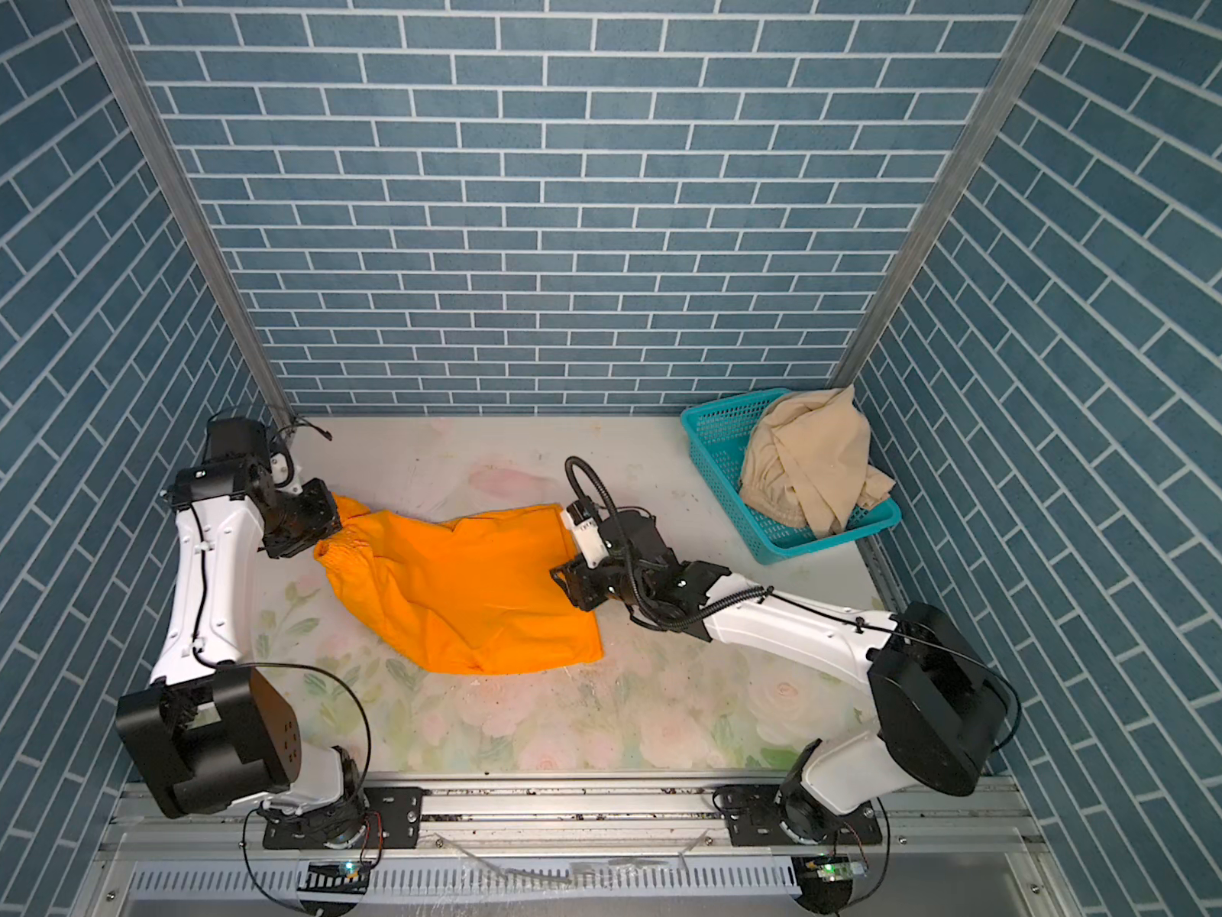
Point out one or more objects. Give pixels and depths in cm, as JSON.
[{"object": "teal plastic basket", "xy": [717, 431], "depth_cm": 116.7}, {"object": "beige shorts", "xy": [807, 455], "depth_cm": 102.3}, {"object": "aluminium base rail", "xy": [962, 853], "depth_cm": 77.2}]
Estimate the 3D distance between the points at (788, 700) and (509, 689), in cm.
42.8
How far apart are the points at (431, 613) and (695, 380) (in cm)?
73.5
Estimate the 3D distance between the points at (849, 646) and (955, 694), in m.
0.089
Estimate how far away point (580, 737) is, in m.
0.824
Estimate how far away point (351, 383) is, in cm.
122.7
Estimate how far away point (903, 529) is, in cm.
101.3
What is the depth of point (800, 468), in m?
1.019
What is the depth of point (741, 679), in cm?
87.6
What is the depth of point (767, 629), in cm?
55.3
